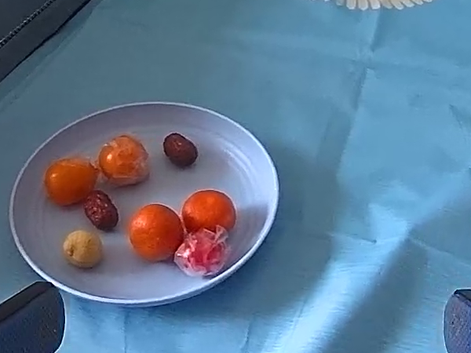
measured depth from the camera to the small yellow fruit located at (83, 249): 36.6 cm.
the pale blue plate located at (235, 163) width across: 18.8 cm.
